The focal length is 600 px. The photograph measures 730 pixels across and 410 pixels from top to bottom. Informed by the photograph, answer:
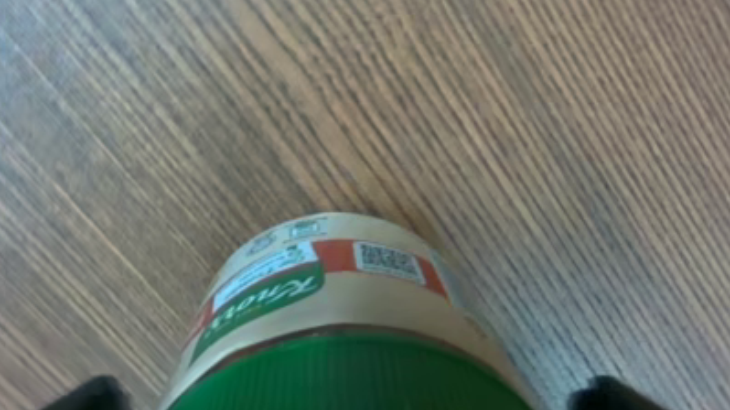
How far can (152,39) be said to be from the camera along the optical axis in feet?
0.43

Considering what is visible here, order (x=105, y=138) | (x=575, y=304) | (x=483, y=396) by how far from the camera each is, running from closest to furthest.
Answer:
(x=483, y=396), (x=105, y=138), (x=575, y=304)

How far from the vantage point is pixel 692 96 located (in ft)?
0.47

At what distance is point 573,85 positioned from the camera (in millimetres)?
141

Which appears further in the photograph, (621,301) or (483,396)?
(621,301)

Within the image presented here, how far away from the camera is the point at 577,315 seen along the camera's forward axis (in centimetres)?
15.7

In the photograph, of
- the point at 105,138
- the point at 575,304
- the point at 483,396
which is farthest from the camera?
the point at 575,304

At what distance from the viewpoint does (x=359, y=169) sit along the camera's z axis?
0.467ft

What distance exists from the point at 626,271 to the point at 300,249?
3.60 inches

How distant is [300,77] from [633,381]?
12.1cm

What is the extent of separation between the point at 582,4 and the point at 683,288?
0.260 ft

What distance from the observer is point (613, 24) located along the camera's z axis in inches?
5.42

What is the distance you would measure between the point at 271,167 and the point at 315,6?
38 mm

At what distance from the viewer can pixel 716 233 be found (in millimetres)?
154

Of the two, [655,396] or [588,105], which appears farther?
[655,396]

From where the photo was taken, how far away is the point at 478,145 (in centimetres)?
14.3

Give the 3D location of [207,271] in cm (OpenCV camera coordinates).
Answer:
(-3.9, 1.6, 14.6)

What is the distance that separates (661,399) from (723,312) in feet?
0.10

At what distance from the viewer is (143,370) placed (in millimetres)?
152

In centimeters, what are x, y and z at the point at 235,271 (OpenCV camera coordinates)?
(-2.6, 1.3, 12.0)

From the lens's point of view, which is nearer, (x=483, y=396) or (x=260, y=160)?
(x=483, y=396)

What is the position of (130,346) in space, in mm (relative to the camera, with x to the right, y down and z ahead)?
(-60, 36, 150)

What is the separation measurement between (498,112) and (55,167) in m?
0.10
